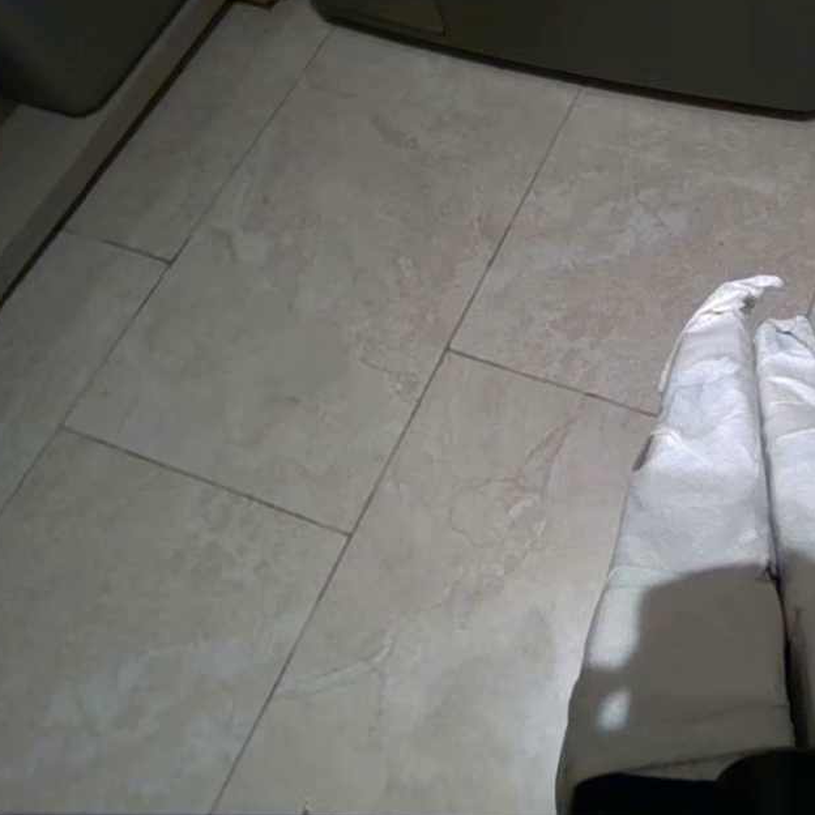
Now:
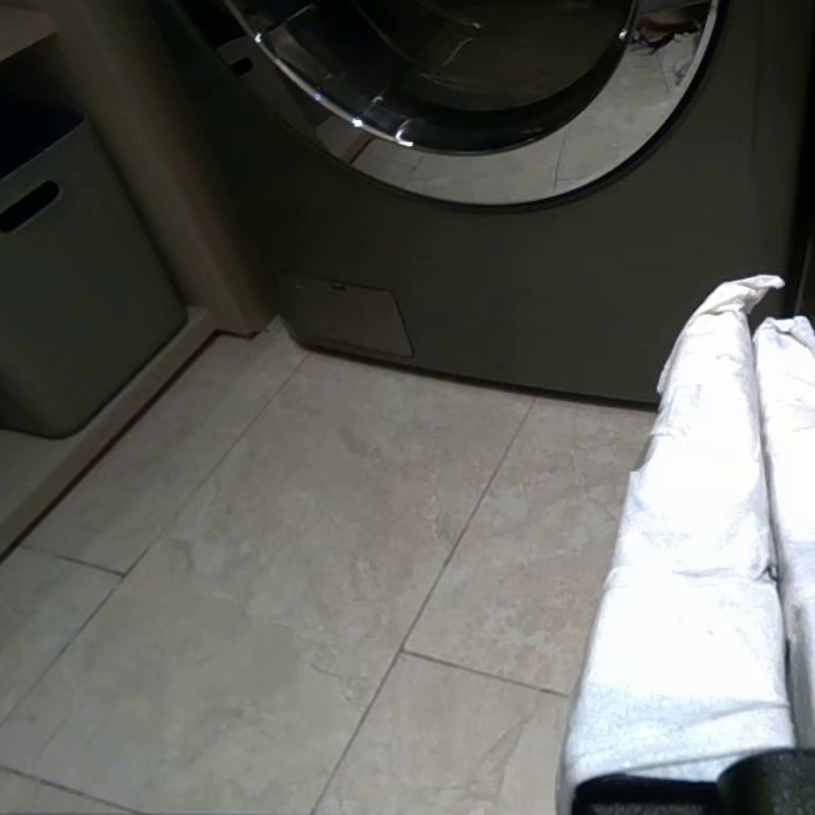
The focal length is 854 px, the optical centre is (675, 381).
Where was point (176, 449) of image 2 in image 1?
[205, 133]
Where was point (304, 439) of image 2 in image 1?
[337, 126]
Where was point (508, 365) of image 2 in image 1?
[552, 48]
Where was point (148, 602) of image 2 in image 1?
[196, 291]
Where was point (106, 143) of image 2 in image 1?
out of view
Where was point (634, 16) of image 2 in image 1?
out of view
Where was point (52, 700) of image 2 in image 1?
[120, 380]
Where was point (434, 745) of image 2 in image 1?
[483, 439]
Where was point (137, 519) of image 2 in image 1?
[175, 205]
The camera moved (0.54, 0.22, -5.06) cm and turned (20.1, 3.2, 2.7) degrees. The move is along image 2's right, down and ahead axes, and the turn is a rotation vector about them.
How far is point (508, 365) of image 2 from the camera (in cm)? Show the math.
Same point in image 1: (552, 48)
Lens distortion: small
With the camera's turn undone = (552, 48) rotated by (-20.1, -3.2, -2.7) degrees = (505, 368)
Parallax in x = 505 − 508 = -3 px, too small to triangulate
Estimated depth ≈ 104.8 cm
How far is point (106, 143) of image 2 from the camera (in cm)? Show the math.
Same point in image 1: out of view, so can't triangulate
Estimated depth ≈ 94.8 cm
